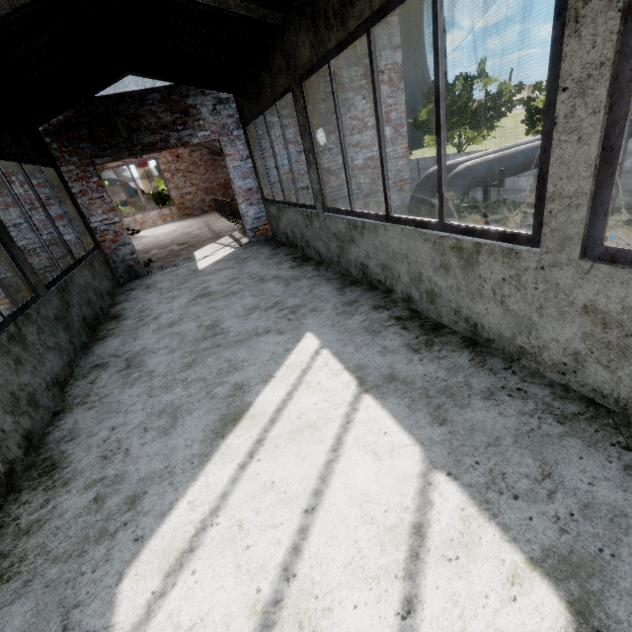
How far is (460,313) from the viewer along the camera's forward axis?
8.38 ft

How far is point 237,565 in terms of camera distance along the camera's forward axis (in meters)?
1.44

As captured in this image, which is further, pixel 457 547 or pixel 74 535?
pixel 74 535

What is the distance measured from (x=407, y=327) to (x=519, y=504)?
164cm

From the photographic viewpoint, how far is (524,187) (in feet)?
71.2

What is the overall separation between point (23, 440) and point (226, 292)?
283cm

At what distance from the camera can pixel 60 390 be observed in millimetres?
3123

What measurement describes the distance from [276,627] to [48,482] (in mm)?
1891

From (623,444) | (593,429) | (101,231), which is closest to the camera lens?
(623,444)

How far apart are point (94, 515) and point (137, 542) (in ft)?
1.35

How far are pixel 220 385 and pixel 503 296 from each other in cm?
226

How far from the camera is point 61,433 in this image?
258 cm

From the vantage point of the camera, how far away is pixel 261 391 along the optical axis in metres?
2.51

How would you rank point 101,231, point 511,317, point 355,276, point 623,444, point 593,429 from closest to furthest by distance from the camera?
point 623,444, point 593,429, point 511,317, point 355,276, point 101,231

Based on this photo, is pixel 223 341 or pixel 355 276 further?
pixel 355 276

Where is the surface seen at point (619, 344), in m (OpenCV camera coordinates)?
(1.52, 0.14, 1.58)

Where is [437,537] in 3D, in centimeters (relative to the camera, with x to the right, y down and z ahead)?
(53, 96, 137)

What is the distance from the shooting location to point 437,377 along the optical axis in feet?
7.30

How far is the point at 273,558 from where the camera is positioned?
4.70ft

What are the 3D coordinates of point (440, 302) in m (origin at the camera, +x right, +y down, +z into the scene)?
(1.08, -0.12, 2.73)

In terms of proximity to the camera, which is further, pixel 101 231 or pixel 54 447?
pixel 101 231

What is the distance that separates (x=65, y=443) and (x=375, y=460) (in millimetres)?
2385

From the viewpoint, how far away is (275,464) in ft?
6.15
